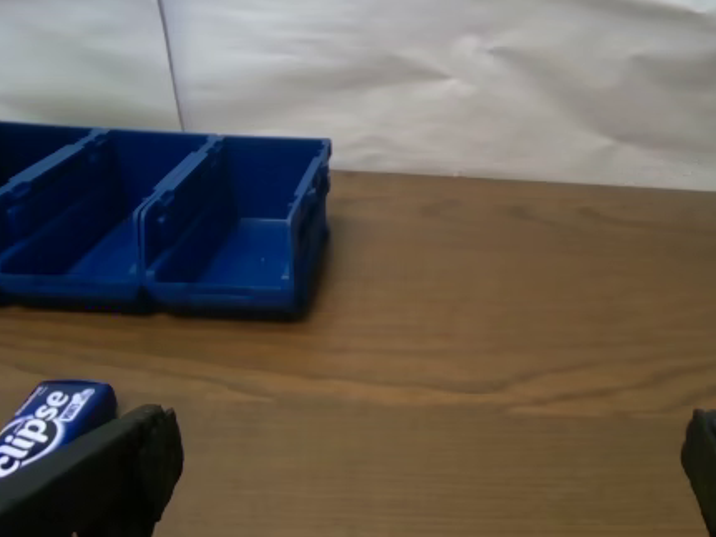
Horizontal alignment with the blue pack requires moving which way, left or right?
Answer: Left
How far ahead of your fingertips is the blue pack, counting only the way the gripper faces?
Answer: 12.5 centimetres
